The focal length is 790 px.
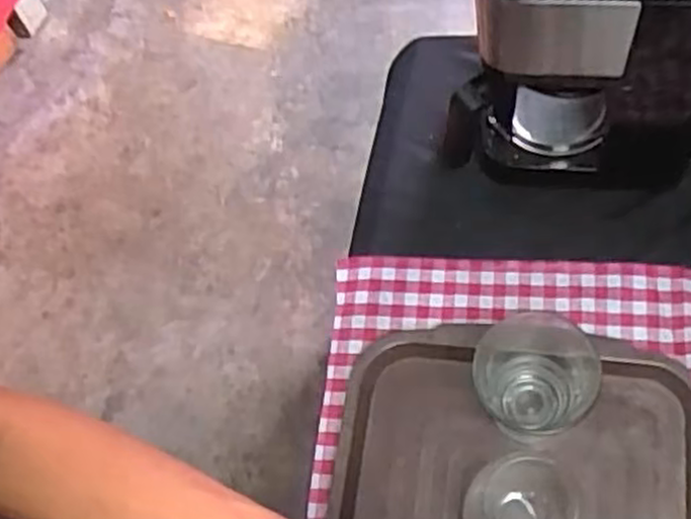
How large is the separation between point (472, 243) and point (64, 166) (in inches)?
43.56

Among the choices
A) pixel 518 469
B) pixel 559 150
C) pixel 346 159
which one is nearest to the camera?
pixel 518 469

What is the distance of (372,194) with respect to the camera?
768 millimetres

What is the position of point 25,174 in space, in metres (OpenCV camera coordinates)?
(-0.594, -0.155, 1.601)

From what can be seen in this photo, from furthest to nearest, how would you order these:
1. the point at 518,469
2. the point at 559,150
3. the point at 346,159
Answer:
the point at 346,159, the point at 559,150, the point at 518,469

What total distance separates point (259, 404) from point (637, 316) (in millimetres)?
856

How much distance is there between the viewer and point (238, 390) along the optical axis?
55.63 inches

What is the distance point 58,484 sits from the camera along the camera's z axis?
1.321 feet

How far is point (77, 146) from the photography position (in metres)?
1.62

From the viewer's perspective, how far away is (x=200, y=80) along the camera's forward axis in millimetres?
1658

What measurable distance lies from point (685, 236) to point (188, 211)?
103.8 centimetres

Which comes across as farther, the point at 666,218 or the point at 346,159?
the point at 346,159

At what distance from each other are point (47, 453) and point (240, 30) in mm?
1386

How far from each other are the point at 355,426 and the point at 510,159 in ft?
0.91

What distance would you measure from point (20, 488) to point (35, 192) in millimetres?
1281

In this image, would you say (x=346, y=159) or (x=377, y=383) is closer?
(x=377, y=383)

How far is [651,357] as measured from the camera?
640mm

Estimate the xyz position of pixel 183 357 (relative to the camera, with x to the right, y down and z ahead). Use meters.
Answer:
(-0.282, 0.177, 1.442)

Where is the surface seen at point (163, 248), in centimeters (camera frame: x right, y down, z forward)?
(-33.2, -1.7, 153.4)

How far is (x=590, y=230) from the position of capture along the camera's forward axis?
0.71m

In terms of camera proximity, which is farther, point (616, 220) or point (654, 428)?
point (616, 220)

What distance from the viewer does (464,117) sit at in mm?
660

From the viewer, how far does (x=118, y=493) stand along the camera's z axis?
0.41 m
